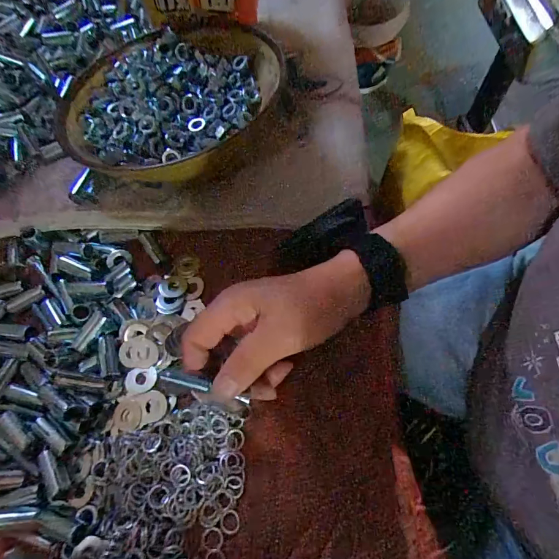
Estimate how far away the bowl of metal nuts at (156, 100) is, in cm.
34.5
